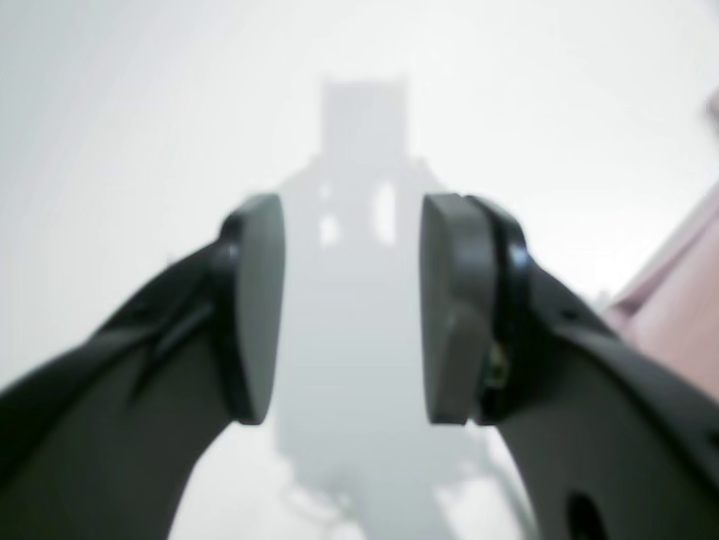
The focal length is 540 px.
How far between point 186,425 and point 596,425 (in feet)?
0.204

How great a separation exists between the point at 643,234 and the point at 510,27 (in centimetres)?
9.3

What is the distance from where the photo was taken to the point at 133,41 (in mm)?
271

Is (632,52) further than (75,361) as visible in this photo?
Yes

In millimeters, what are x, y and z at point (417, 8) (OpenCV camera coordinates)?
(23, -106, 219)

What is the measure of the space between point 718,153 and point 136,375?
198 mm

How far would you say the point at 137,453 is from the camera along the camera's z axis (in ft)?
0.244

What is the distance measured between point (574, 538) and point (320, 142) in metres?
0.196

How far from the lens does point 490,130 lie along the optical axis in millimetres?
212

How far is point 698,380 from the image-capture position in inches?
7.57

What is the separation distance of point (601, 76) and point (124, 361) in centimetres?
19.1

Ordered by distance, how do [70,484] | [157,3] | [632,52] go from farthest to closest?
1. [157,3]
2. [632,52]
3. [70,484]

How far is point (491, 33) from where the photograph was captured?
210 millimetres

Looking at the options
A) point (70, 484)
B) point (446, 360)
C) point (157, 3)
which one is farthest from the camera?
point (157, 3)

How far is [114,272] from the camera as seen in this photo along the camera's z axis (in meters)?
0.294

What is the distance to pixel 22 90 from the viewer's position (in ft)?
0.996

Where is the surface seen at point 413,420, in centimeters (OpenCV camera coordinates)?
(2.4, 6.6, 23.6)

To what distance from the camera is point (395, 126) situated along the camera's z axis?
227 millimetres

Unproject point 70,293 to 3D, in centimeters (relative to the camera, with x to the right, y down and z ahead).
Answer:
(-16.4, 1.3, 30.8)

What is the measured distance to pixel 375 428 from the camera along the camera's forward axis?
0.797ft

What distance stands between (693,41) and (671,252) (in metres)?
0.074

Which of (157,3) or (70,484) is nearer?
(70,484)

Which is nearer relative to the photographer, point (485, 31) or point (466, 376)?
point (466, 376)
